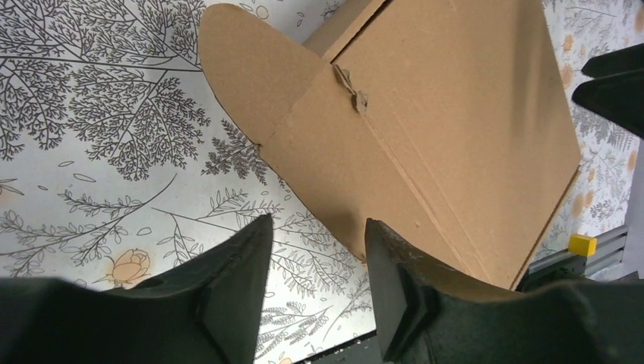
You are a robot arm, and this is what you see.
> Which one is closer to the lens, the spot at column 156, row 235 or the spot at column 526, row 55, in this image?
the spot at column 156, row 235
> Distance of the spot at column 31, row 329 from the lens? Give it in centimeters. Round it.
3 cm
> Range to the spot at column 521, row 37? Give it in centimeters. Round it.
23 cm
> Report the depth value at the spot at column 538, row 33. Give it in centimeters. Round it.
24 cm
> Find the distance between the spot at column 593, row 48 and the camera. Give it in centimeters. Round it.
43 cm
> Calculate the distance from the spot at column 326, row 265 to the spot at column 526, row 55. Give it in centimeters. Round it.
21 cm
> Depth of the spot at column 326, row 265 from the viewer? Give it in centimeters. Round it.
25 cm
